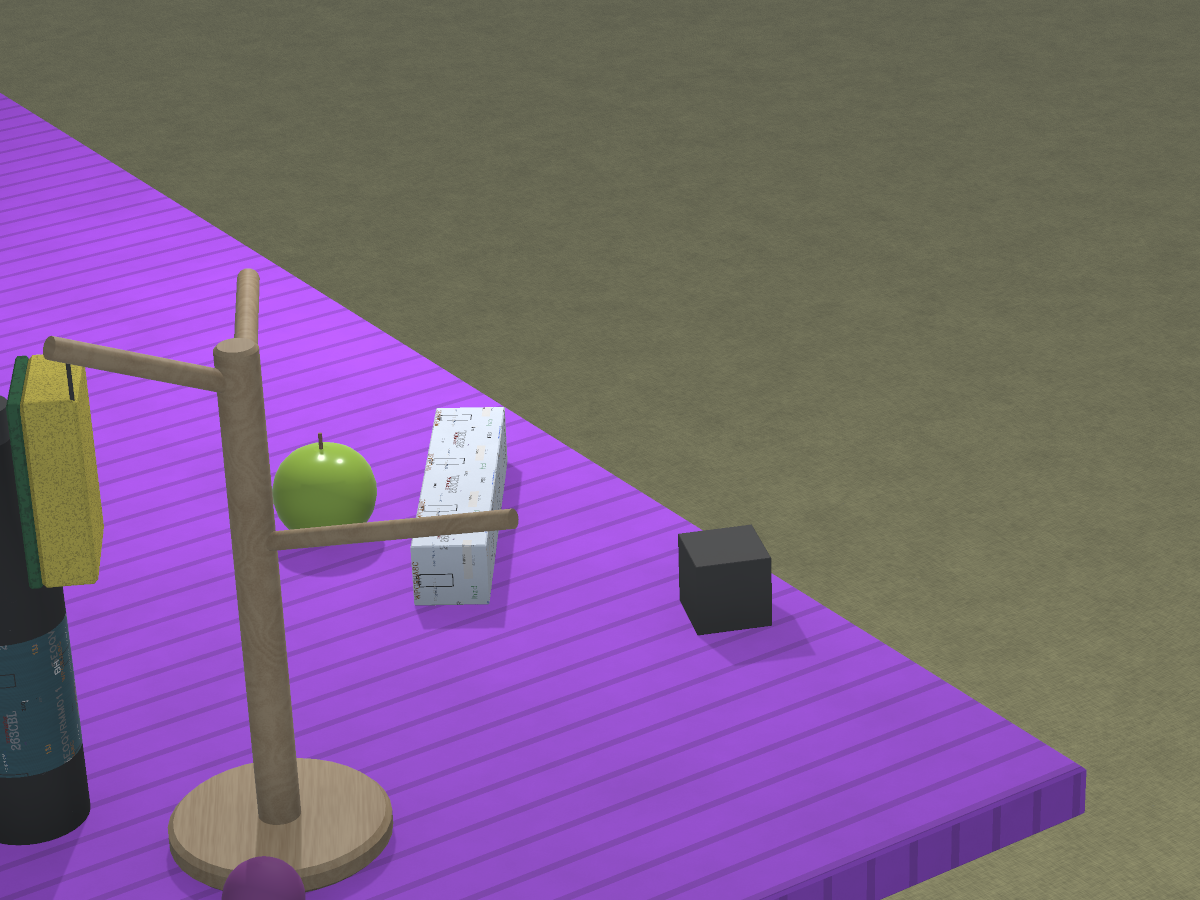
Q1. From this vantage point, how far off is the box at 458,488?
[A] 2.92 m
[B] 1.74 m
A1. B

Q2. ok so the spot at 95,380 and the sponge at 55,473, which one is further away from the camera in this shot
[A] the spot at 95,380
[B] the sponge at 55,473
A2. A

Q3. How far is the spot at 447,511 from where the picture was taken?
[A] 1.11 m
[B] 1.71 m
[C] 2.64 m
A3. B

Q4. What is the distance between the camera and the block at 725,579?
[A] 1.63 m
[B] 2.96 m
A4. A

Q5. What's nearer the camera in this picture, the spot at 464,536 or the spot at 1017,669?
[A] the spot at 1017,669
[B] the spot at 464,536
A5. B

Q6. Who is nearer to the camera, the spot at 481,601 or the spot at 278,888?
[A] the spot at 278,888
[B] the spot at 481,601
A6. A

